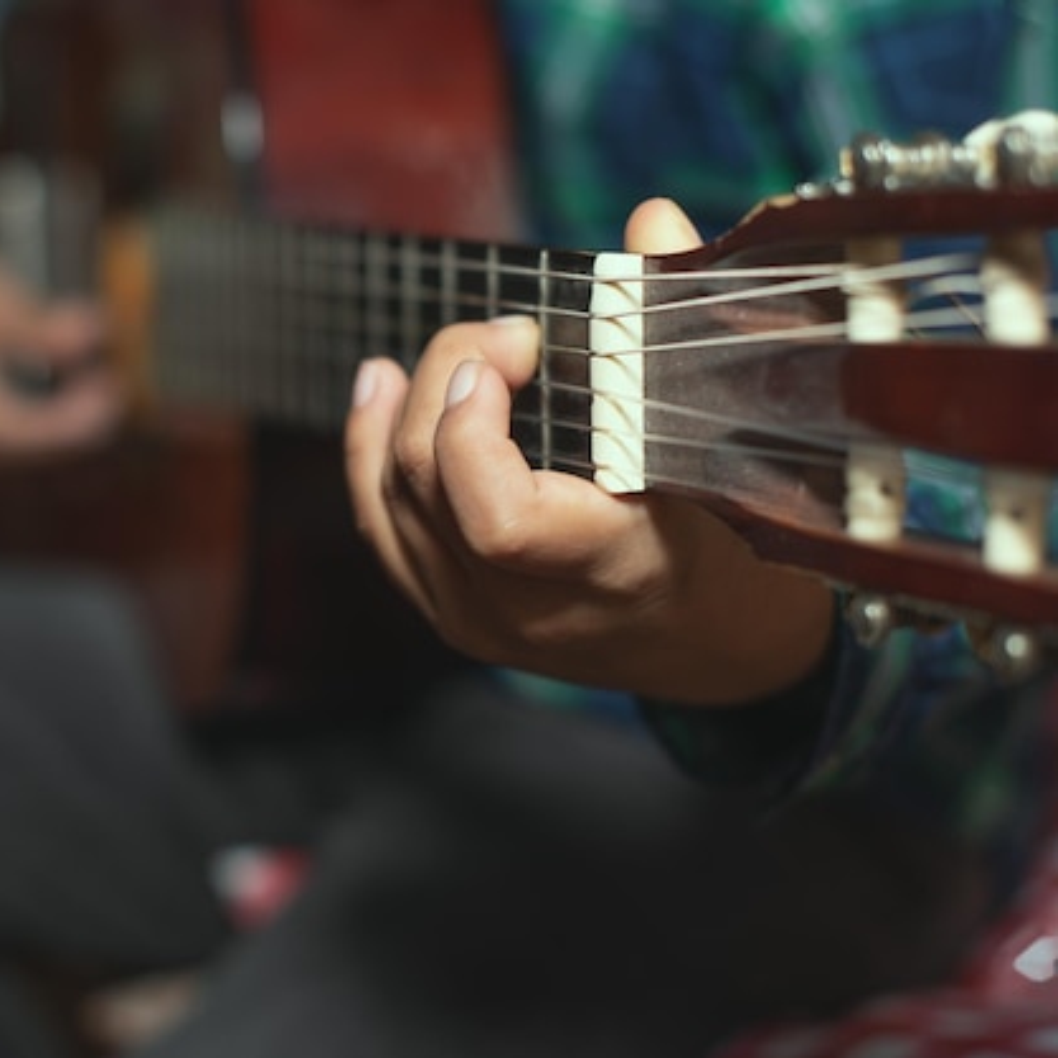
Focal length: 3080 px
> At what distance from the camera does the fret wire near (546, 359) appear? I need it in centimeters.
73.1 cm
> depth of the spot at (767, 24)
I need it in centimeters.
87.9 cm
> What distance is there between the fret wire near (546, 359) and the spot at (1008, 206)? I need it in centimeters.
13.6 cm
